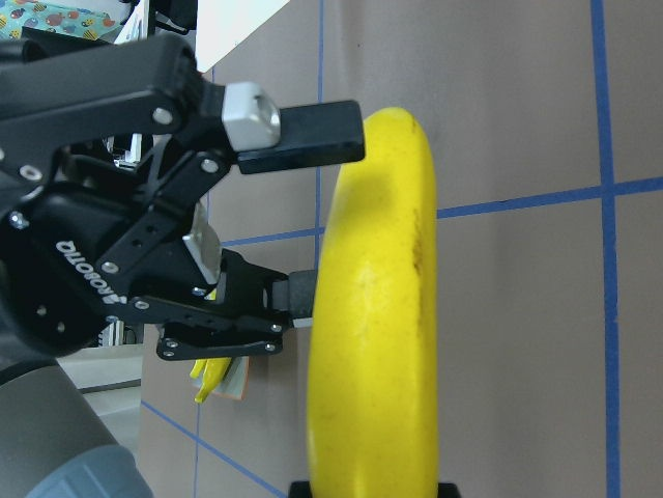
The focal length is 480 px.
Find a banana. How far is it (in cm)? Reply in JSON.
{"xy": [371, 433], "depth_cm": 13.7}
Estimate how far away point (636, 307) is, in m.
0.365
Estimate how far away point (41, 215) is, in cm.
17.1
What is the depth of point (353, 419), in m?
0.139
